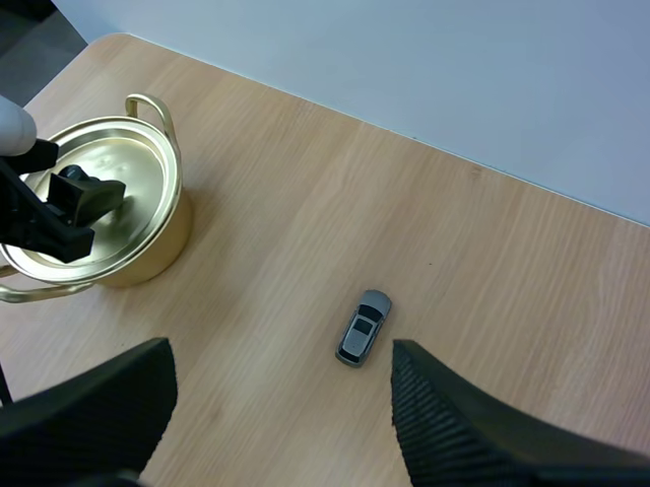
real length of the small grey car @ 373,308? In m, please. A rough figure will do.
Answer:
approximately 0.07 m
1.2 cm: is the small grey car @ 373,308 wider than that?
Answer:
yes
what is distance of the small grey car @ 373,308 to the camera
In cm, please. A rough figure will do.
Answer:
approximately 33 cm
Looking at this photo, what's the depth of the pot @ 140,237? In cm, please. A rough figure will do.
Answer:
approximately 33 cm
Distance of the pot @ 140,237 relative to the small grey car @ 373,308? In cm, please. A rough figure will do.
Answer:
approximately 20 cm
